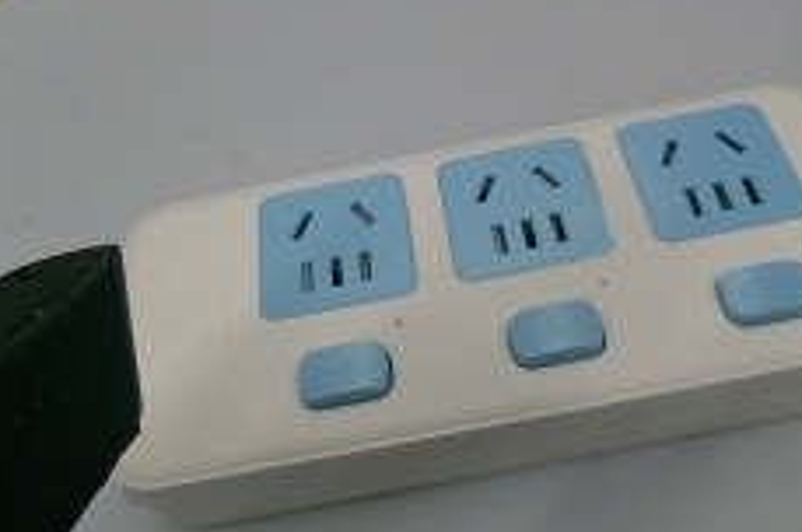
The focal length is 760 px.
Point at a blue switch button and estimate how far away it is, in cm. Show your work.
Position in the image: (765, 292)
Endpoints: (760, 263), (774, 321)
Size in pixels = √((774 - 760)² + (321 - 263)²) = 60 px
Real size ≈ 1.2 cm
Distance = focal length × real size / size in pixels = 760 × 1.2 / 60 = 15.2 cm
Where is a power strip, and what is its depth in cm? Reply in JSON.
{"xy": [593, 288], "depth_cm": 15.5}
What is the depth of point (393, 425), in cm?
14.5
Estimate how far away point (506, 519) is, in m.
0.16
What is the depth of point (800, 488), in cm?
15.5
